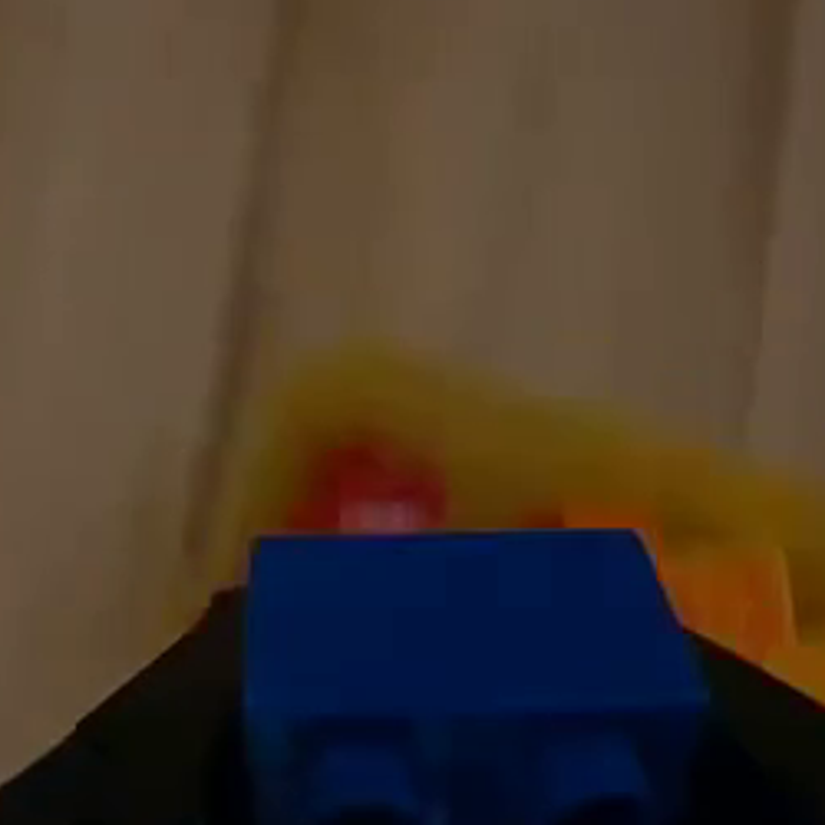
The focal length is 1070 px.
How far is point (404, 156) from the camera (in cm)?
27.3
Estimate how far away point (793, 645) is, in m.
0.239
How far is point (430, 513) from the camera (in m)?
0.256
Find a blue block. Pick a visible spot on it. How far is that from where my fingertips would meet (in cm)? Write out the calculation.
Where the fingertips would meet: pixel (446, 658), depth ≈ 11.0 cm
Blue block: pixel (476, 691), depth ≈ 7.5 cm
Forward = object depth − fingertip depth = 7.5 − 11.0 = -3.5 cm
Right of the fingertips ≈ -0.1 cm
Down from the fingertips ≈ -0.4 cm
Straight-line distance = √(forward² + right² + down²) = √((-3.5)² + (-0.1)² + (-0.4)²) = 3.5 cm
